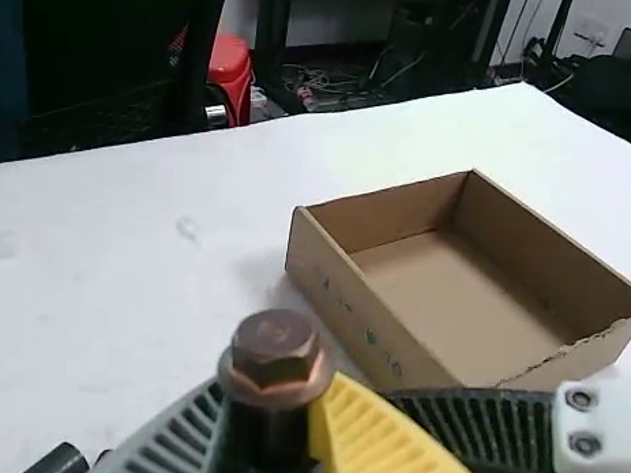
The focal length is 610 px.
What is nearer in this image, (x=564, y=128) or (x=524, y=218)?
(x=524, y=218)

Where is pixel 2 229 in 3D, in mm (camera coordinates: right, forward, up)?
(-251, 494, 5)

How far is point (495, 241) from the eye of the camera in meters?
0.55

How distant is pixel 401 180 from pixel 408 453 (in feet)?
1.85

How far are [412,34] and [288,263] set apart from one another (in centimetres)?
228.1

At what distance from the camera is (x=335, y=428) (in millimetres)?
106

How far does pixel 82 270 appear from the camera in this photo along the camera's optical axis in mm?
466

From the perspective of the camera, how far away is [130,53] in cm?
84.1

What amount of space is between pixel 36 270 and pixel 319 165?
0.30 m

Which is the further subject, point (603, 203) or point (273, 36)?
point (273, 36)

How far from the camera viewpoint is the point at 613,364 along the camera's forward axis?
1.581 feet

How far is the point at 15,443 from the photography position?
1.135 feet

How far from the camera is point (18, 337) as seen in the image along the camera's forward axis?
40.7 centimetres

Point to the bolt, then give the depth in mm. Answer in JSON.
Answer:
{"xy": [274, 357], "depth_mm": 113}

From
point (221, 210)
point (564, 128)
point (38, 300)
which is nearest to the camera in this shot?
point (38, 300)

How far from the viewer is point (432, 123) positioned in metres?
0.77

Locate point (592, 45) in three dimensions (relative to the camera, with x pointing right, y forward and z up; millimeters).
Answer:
(1202, 2719, 829)

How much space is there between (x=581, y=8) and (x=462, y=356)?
2.71 meters
